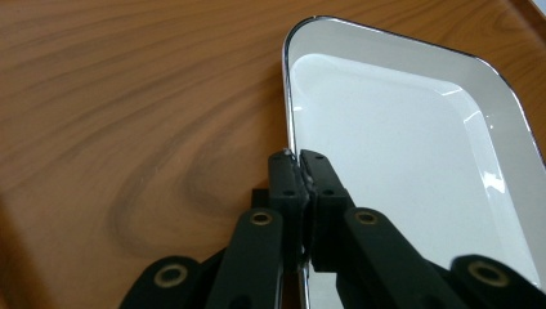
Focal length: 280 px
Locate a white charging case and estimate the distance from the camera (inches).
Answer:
I can't tell, because I don't see any white charging case.
Give a pixel on a white dish, and its distance along the optical axis in inches.
Answer:
(412,168), 5.4in
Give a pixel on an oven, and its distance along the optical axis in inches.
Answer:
I'd need a view that shows the oven, and this one doesn't.
